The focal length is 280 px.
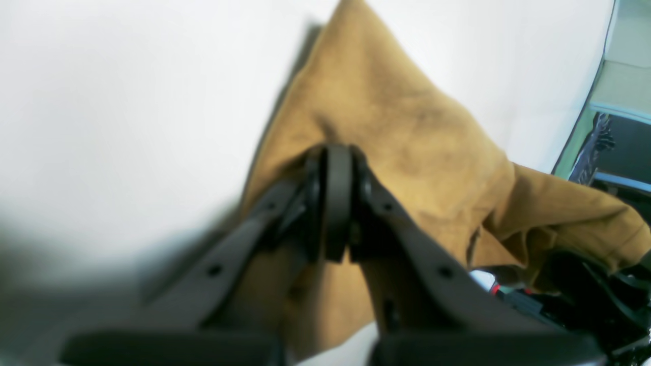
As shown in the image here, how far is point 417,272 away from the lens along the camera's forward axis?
0.07 meters

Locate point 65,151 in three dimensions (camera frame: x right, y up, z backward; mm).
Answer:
(-64, 8, -65)

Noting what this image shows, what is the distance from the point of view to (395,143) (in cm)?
13.0

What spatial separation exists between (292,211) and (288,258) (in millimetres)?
15

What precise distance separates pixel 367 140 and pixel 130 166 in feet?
0.28

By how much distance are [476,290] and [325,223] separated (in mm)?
51

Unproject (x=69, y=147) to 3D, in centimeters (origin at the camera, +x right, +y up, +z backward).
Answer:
(-6.3, 0.9, -6.6)

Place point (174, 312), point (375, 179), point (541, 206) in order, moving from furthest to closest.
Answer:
point (541, 206), point (375, 179), point (174, 312)

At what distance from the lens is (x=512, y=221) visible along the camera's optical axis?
234 mm

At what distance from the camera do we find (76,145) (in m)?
0.07

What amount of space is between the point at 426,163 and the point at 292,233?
9.2cm

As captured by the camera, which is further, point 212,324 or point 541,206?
point 541,206

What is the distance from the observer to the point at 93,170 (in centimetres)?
7.0

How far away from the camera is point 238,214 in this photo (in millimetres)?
99

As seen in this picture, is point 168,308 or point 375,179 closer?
point 168,308

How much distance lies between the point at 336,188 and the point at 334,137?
25 millimetres

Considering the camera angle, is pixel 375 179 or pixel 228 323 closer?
pixel 228 323

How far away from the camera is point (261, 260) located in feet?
0.24

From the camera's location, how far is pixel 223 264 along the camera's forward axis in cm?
6.5

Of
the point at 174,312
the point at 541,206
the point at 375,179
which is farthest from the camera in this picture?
the point at 541,206

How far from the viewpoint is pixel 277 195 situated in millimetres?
90

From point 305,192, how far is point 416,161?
75 millimetres

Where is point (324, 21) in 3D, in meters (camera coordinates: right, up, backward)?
(-0.002, 0.056, -0.093)
